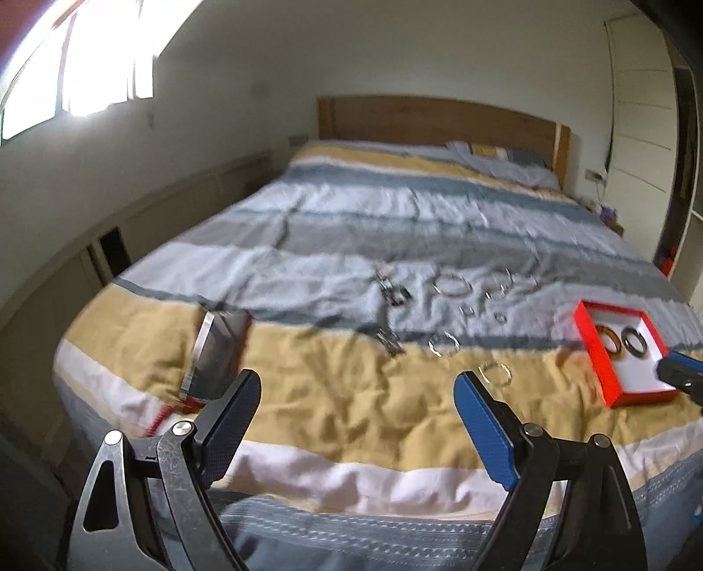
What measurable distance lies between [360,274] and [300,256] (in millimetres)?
138

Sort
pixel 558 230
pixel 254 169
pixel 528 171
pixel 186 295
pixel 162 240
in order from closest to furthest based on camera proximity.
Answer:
pixel 186 295 < pixel 558 230 < pixel 162 240 < pixel 528 171 < pixel 254 169

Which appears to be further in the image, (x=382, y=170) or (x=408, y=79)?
(x=408, y=79)

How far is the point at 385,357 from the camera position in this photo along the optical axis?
32.7 centimetres

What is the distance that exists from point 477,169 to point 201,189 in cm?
162.1

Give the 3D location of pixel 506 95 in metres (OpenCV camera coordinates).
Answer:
(1.040, -1.423, 1.262)

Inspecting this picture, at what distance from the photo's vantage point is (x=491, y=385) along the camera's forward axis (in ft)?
0.929

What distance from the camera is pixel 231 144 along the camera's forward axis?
1.434m

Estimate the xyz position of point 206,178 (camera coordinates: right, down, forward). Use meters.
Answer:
(-0.896, -0.718, 1.314)

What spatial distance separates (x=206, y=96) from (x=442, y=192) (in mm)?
1439

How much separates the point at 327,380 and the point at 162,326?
0.977 feet

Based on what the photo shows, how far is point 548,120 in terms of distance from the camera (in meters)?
1.239

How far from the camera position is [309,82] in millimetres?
1504

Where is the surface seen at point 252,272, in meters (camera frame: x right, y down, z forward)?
(-0.190, -0.048, 0.465)

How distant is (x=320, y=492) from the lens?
0.193 m

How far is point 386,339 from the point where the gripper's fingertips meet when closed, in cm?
22.5

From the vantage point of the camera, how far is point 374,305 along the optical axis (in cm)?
40.2

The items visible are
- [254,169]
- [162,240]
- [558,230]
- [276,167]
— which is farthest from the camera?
[276,167]

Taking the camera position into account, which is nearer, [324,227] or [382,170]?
[324,227]

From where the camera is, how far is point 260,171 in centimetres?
185.1

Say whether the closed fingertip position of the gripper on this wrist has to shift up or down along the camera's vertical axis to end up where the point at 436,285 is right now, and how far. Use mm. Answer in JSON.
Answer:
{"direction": "up", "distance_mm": 58}

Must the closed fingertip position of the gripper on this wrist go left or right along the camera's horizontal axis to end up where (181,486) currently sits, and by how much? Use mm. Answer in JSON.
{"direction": "left", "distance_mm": 44}

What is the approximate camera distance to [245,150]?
1597 mm

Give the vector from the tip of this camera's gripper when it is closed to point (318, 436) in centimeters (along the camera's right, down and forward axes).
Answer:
(-3.9, 10.3, 11.6)

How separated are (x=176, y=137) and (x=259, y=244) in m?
1.097

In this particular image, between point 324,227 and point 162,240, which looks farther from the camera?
point 162,240

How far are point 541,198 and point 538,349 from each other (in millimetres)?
1170
